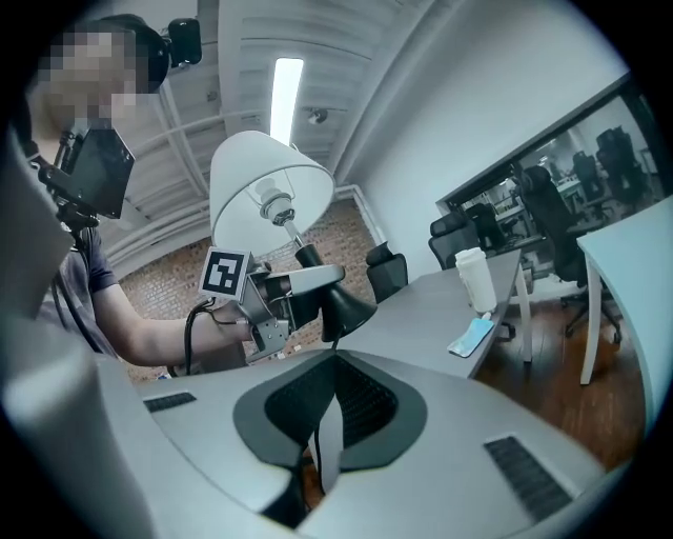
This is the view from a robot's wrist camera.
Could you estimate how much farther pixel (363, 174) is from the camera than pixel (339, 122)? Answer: 0.7 m
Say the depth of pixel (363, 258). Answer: 2.7 m
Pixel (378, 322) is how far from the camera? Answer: 0.7 m
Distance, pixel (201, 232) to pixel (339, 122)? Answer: 2.5 m
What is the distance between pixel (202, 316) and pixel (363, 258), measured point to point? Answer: 2.6 m
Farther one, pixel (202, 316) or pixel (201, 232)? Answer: pixel (201, 232)
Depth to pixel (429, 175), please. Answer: 1.5 m
